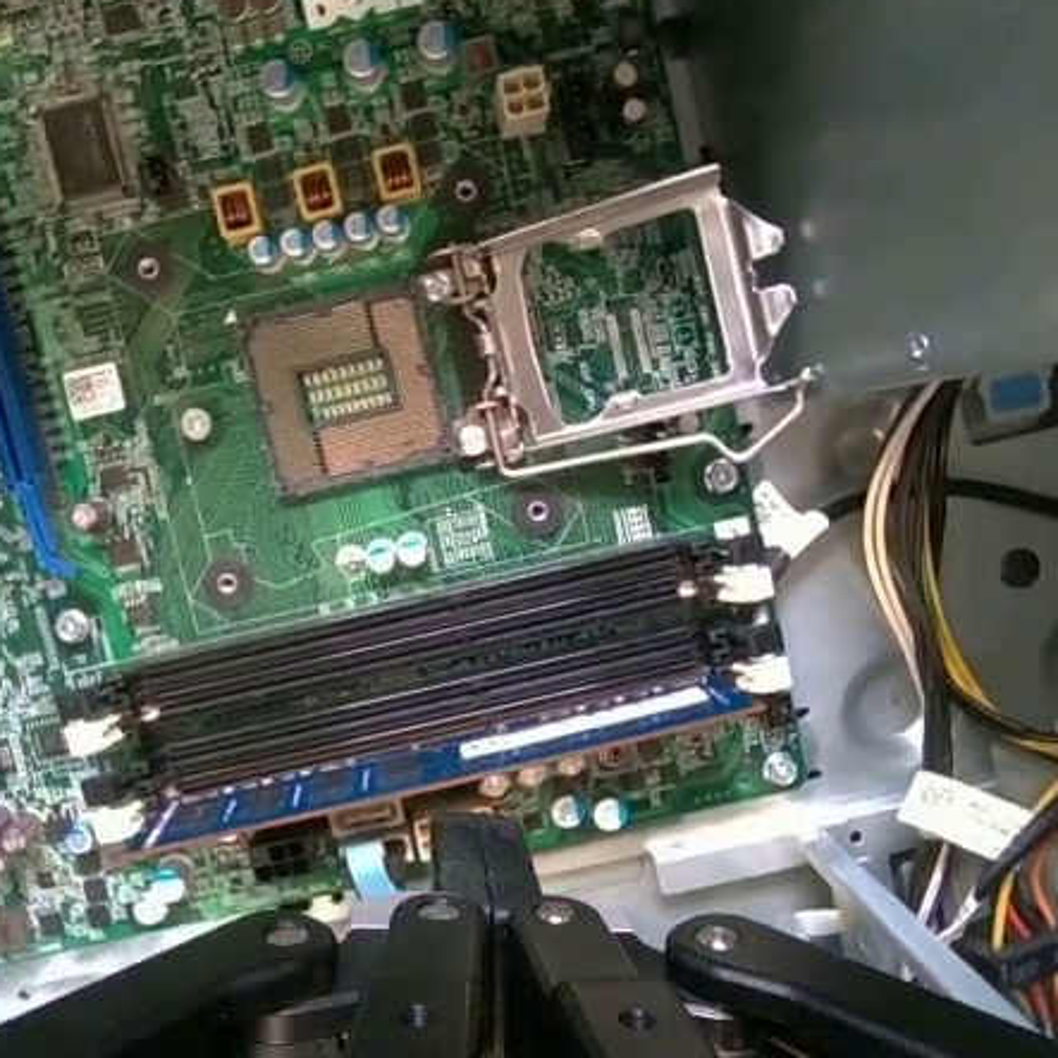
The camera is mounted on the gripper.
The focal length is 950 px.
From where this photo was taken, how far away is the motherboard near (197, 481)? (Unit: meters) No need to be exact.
Approx. 0.22 m
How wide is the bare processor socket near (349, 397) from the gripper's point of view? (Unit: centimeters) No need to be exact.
Approx. 4 cm
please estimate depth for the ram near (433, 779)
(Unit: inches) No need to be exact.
Approx. 8 in
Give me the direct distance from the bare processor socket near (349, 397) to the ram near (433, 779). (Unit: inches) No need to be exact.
Approx. 3 in
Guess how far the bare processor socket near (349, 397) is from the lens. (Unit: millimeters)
Approx. 220 mm
